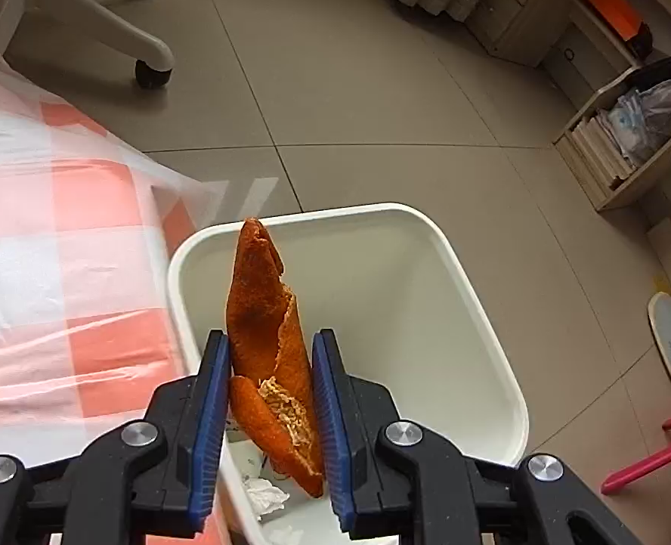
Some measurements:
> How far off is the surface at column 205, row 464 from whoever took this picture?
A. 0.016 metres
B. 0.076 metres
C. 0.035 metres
B
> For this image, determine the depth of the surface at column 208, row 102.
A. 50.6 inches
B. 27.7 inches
B
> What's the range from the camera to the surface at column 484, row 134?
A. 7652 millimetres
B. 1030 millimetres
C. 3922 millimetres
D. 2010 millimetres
B
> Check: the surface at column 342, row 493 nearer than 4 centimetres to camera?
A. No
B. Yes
A
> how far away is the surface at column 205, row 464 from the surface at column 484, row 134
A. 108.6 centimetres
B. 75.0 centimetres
A
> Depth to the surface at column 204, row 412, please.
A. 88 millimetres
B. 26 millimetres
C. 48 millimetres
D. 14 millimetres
A
